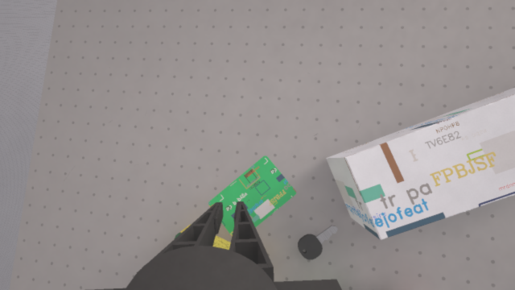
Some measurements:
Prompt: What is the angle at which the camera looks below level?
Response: 83 degrees

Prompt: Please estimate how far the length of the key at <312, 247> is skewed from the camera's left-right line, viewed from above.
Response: 36 degrees

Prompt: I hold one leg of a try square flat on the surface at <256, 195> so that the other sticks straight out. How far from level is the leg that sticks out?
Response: 90 degrees

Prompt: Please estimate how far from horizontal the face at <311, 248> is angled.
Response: 0 degrees

